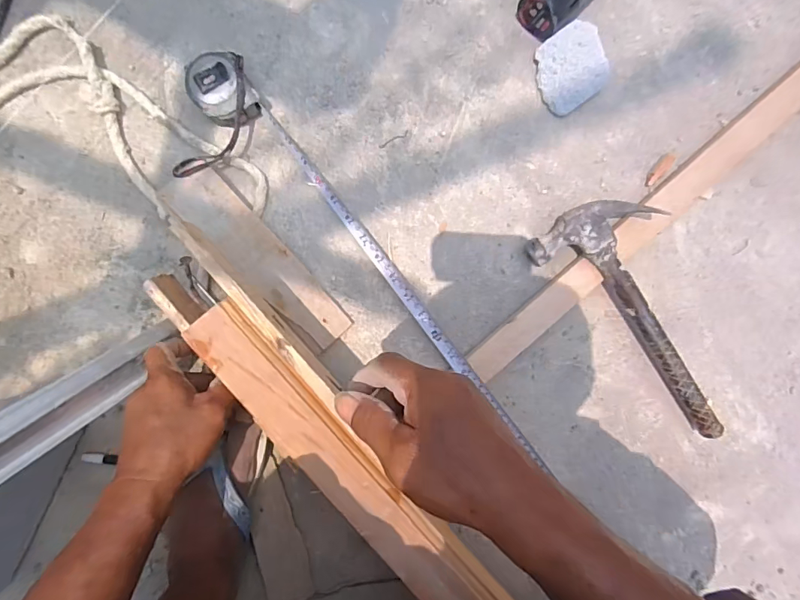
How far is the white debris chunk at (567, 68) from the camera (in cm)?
47.2
